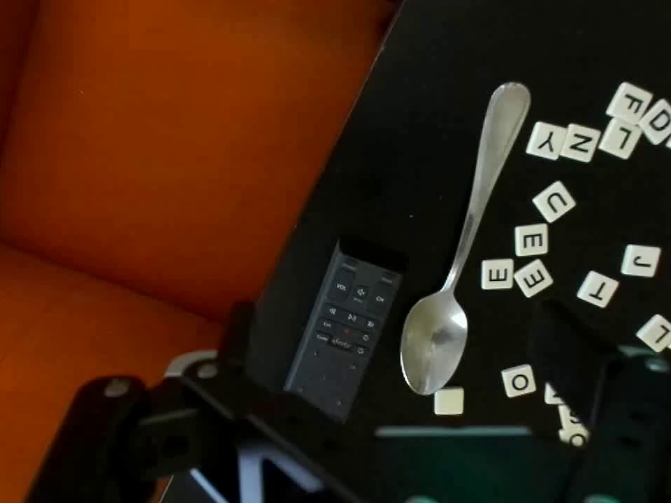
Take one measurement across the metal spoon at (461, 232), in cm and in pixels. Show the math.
True span ≈ 19.6 cm
Edges: (418, 394), (501, 85)
Span in pixels = sqrt((501 - 418)^2 + (394 - 85)^2) = 320 px
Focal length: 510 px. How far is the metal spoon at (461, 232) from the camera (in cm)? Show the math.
Distance = focal length * true span / span in pixels = 510 * 19.6 / 320 = 31.2 cm
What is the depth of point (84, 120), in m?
0.740
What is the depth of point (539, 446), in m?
0.093
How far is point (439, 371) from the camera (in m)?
0.327
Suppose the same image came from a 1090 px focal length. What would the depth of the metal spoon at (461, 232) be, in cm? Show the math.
Distance = focal length * true span / span in pixels = 1090 * 19.6 / 320 = 66.8 cm
